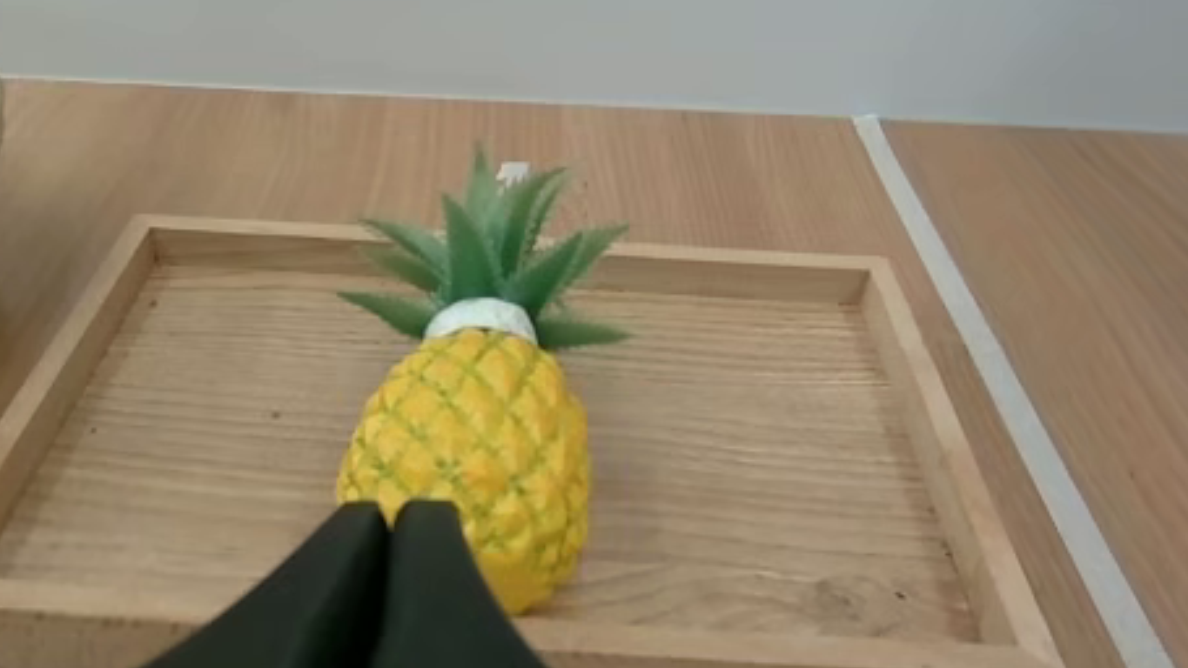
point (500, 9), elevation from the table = 4.4 cm
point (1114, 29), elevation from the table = 4.9 cm
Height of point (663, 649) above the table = 2.3 cm
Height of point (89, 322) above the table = 2.3 cm
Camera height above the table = 21.8 cm
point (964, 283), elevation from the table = 0.0 cm
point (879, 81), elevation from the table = 1.8 cm
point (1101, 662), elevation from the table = 0.0 cm
